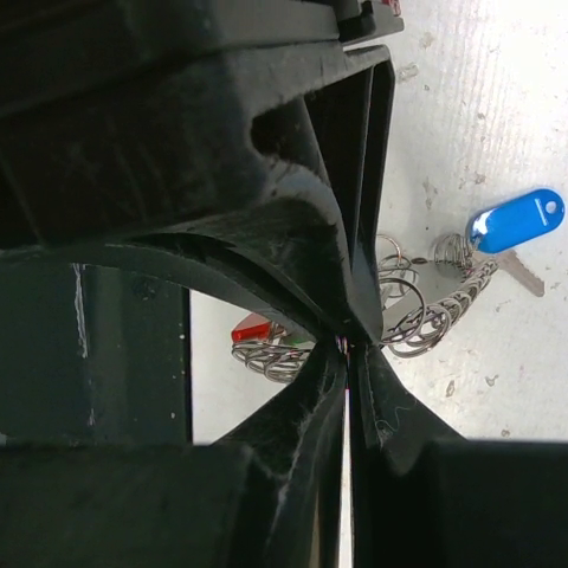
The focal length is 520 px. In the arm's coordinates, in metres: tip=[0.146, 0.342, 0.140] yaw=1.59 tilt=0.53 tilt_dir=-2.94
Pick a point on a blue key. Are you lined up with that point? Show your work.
Blue key: pixel (511, 224)
Spot straight below the gripper: (375, 232)
Gap right in the picture ≈ 0.069 m
Gap up in the picture ≈ 0.008 m
Picture right, in the arm's axes = (cos(yaw), sin(yaw)) = (cos(1.59), sin(1.59)) = (-0.019, 1.000)
Picture up, in the arm's axes = (-sin(yaw), cos(yaw)) = (-1.000, -0.019)
Move = gap right × picture right + gap up × picture up = 0.069 × (-0.019, 1.000) + 0.008 × (-1.000, -0.019) = (-0.009, 0.069) m
New position = tip + move = (0.146, 0.342) + (-0.009, 0.069) = (0.137, 0.411) m
Length of the move = √((-0.009)² + 0.069²) = 0.070 m
Lined up (within 0.02 m)? 0.070 ≥ 0.02, so no
